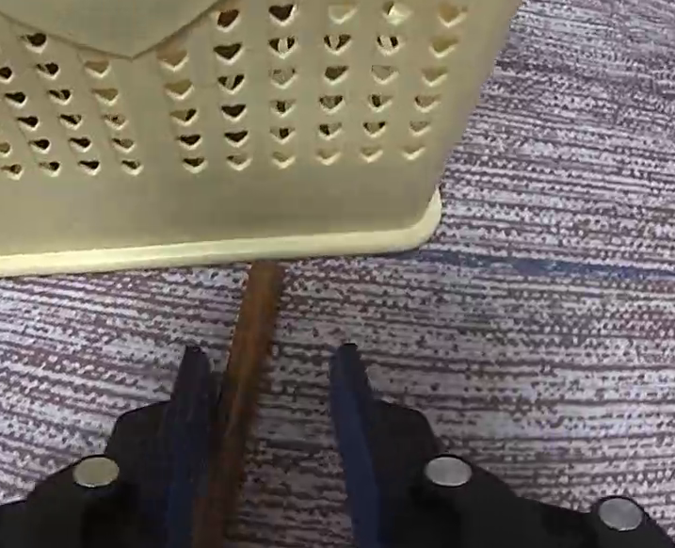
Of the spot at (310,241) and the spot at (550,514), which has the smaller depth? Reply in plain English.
Of the spot at (310,241) and the spot at (550,514), the one in front from the camera's view is the spot at (550,514).
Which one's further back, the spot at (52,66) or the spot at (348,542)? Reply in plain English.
Given the spot at (52,66) and the spot at (348,542), the farther one from the lens is the spot at (348,542).
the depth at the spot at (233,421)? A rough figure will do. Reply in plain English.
Relative to the camera, the spot at (233,421) sits at a depth of 5 inches.
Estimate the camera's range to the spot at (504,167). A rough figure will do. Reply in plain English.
Seen from the camera, the spot at (504,167) lies at a depth of 6 inches.
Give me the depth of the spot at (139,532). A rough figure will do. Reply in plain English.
The picture puts the spot at (139,532) at a depth of 3 inches.
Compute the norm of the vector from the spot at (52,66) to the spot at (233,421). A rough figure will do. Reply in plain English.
The actual distance between the spot at (52,66) and the spot at (233,421) is close to 3 inches.
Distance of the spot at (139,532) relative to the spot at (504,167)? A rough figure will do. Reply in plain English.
The spot at (139,532) lies at a distance from the spot at (504,167) of about 5 inches.
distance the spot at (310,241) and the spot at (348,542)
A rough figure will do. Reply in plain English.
Taking depth into account, the spot at (310,241) and the spot at (348,542) are 3 inches apart.
